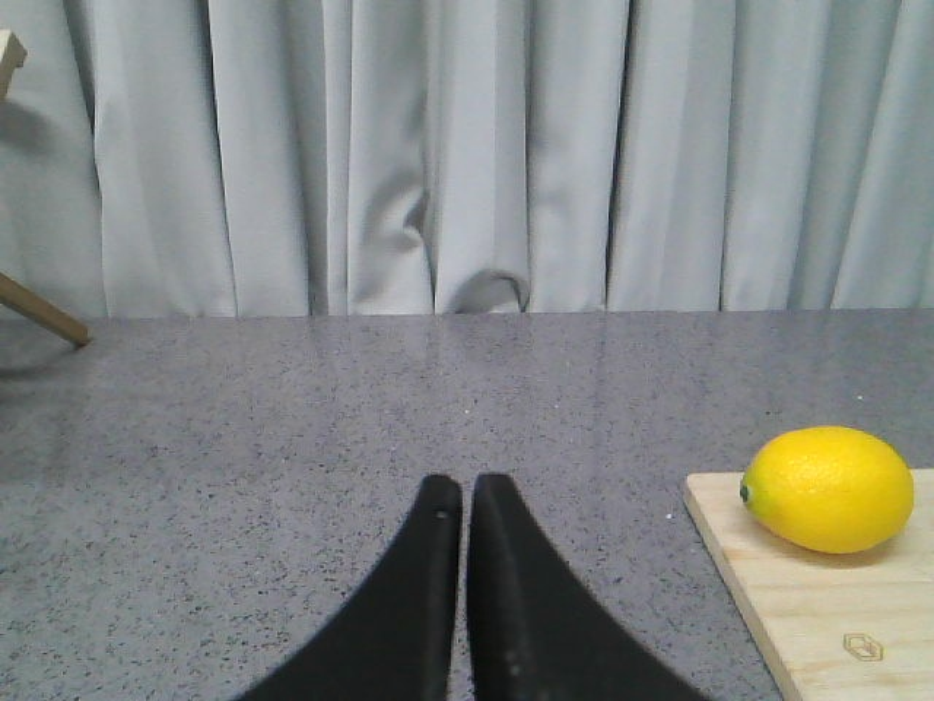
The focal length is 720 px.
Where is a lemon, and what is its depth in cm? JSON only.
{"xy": [831, 489], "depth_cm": 36.5}
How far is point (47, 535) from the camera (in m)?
0.43
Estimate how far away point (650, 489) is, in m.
0.47
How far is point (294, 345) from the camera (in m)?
0.68
